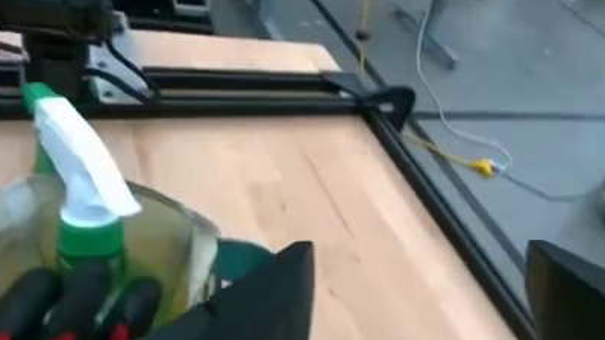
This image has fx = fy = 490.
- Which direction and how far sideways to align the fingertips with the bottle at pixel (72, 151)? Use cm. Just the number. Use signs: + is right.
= -15.9
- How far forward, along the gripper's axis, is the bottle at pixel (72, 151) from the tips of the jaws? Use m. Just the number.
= 0.134
